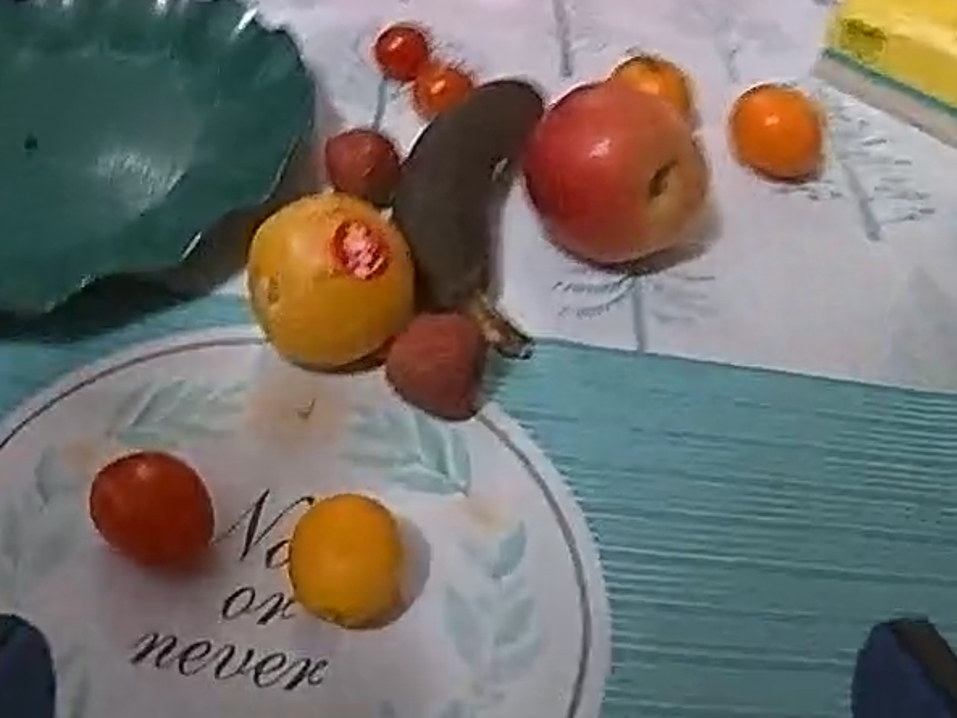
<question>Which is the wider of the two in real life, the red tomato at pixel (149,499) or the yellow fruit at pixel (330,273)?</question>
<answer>the yellow fruit</answer>
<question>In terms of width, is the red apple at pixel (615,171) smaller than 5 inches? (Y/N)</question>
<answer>Y</answer>
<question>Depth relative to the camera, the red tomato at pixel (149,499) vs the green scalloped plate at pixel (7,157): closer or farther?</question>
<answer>closer</answer>
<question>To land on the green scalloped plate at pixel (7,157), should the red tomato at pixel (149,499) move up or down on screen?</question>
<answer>up</answer>
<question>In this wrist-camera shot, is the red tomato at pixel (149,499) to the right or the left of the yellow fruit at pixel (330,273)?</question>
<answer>left</answer>
